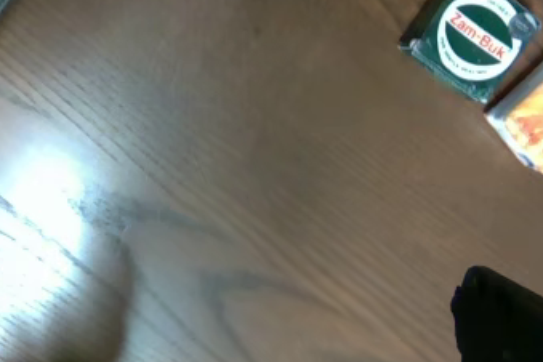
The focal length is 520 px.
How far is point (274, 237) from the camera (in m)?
0.37
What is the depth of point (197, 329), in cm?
37.3
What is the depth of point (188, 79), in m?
0.35
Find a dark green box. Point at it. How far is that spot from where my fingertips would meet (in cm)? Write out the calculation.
Where the fingertips would meet: at (194, 299), depth ≈ 9.5 cm
Dark green box: at (468, 36), depth ≈ 32.7 cm
Ahead = object depth - fingertip depth = 32.7 - 9.5 = 23.2 cm
Right of the fingertips ≈ 17.1 cm
Down from the fingertips ≈ -8.4 cm
Distance = sqrt(ahead^2 + right^2 + down^2) = sqrt(23.2^2 + 17.1^2 + (-8.4)^2) = 30.0 cm
